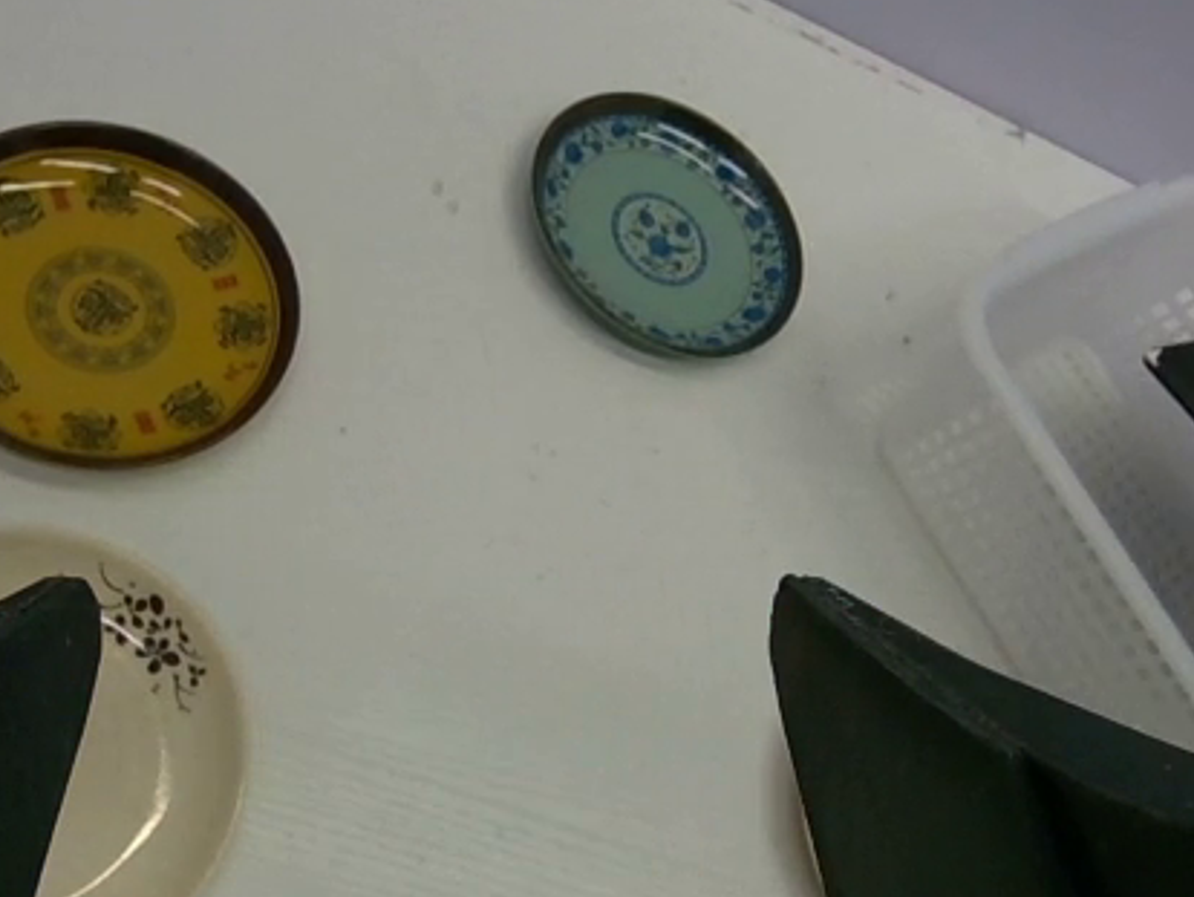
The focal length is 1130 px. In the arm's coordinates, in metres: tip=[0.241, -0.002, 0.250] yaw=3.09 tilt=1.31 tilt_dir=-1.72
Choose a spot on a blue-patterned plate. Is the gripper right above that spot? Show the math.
Blue-patterned plate: pixel (670, 232)
Spot straight below the gripper: (180, 821)
Gap right in the picture ~ 0.210 m
Gap up in the picture ~ 0.290 m
Picture right, in the arm's axes = (cos(yaw), sin(yaw)) = (cos(3.09), sin(3.09)) = (-0.999, 0.052)
Picture up, in the arm's axes = (-sin(yaw), cos(yaw)) = (-0.052, -0.999)
Move = gap right * picture right + gap up * picture up = 0.210 * (-0.999, 0.052) + 0.290 * (-0.052, -0.999) = (-0.225, -0.279) m
Target = tip + move = (0.241, -0.002) + (-0.225, -0.279) = (0.016, -0.281) m
Length of the move = sqrt((-0.225)**2 + (-0.279)**2) = 0.358 m
Lined up (within 0.02 m)? 0.358 >= 0.02, so no
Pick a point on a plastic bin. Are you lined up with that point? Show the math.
Plastic bin: pixel (1123, 563)
Spot straight below the gripper: (180, 821)
Gap right in the picture ~ 0.339 m
Gap up in the picture ~ 0.098 m
Picture right, in the arm's axes = (cos(yaw), sin(yaw)) = (cos(3.09), sin(3.09)) = (-0.999, 0.052)
Picture up, in the arm's axes = (-sin(yaw), cos(yaw)) = (-0.052, -0.999)
Move = gap right * picture right + gap up * picture up = 0.339 * (-0.999, 0.052) + 0.098 * (-0.052, -0.999) = (-0.344, -0.080) m
Target = tip + move = (0.241, -0.002) + (-0.344, -0.080) = (-0.103, -0.082) m
Length of the move = sqrt((-0.344)**2 + (-0.080)**2) = 0.353 m
Lined up (within 0.02 m)? 0.353 >= 0.02, so no
